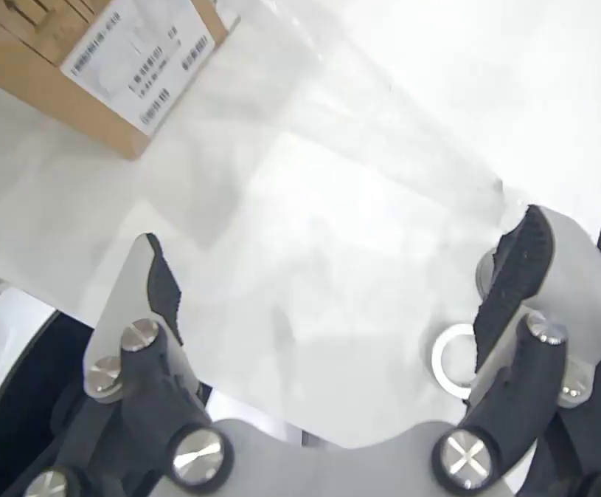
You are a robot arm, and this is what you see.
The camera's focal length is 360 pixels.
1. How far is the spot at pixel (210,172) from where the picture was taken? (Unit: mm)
297
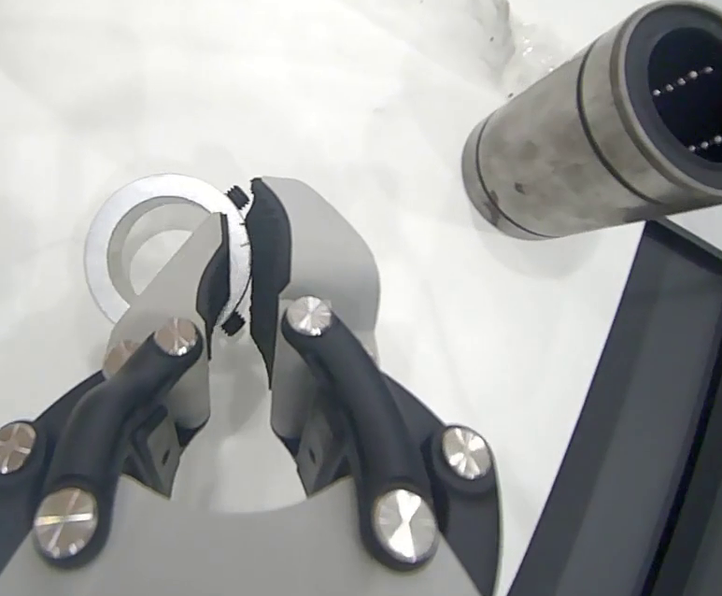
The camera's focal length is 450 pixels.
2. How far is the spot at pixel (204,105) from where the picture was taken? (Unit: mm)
147
